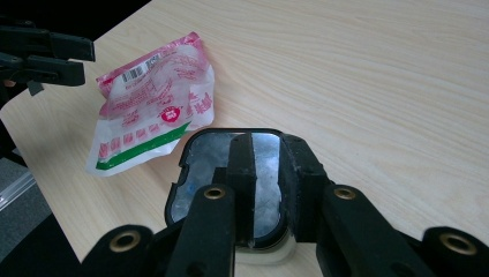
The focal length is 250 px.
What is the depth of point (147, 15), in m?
0.464
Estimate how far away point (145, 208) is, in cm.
25.1
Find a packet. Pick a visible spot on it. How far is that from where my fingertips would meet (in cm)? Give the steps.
Where the fingertips would meet: pixel (263, 157), depth ≈ 11.2 cm
Packet: pixel (158, 89), depth ≈ 29.1 cm
Ahead = object depth - fingertip depth = 29.1 - 11.2 = 17.9 cm
Right of the fingertips ≈ -10.8 cm
Down from the fingertips ≈ -6.6 cm
Straight-line distance = sqrt(ahead^2 + right^2 + down^2) = sqrt(17.9^2 + (-10.8)^2 + (-6.6)^2) = 21.9 cm
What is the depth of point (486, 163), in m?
0.205
